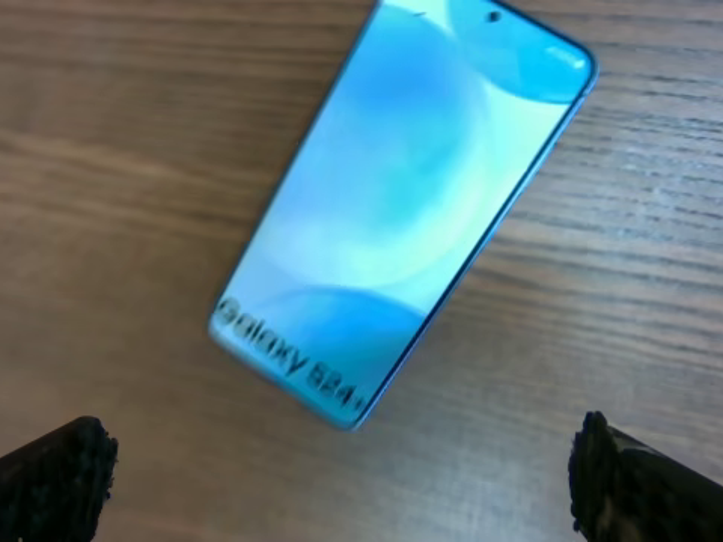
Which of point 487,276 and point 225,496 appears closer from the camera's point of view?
point 487,276

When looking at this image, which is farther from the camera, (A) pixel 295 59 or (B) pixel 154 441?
(B) pixel 154 441

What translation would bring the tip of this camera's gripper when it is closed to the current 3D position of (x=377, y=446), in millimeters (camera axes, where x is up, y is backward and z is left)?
(-40, -110, -10)

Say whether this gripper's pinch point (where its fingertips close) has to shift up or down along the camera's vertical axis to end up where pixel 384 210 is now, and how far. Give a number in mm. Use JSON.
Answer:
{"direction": "up", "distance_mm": 56}

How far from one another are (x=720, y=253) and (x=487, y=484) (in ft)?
0.390

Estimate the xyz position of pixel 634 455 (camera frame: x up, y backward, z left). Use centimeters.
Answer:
(-3.0, -8.0, -4.4)

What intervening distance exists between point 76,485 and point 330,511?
155 mm

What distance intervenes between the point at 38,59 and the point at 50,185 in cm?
5.5

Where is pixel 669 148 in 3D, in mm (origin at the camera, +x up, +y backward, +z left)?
(40, -163, -101)

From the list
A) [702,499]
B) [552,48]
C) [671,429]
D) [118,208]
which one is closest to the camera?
[702,499]

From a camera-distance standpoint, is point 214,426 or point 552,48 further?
point 214,426

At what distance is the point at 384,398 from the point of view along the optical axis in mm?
200

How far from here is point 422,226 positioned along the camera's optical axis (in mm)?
175

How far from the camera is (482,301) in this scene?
185mm

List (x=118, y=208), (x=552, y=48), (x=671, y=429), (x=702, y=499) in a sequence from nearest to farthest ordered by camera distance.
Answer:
(x=702, y=499) → (x=552, y=48) → (x=671, y=429) → (x=118, y=208)

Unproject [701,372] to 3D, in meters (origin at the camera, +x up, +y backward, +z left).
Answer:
(-0.035, -0.172, -0.118)

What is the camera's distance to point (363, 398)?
0.625ft

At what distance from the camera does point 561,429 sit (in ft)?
0.611

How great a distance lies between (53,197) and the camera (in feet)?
0.725

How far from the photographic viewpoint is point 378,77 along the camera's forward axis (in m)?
0.170

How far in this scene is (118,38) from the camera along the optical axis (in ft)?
0.660

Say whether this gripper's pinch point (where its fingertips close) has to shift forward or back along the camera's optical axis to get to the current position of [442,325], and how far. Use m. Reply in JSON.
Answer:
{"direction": "forward", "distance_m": 0.095}

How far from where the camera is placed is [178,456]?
0.231 metres

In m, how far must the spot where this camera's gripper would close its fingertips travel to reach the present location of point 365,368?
0.094

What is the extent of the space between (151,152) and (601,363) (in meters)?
0.198

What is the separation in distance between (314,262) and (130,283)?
0.094 metres

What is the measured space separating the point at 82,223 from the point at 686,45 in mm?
245
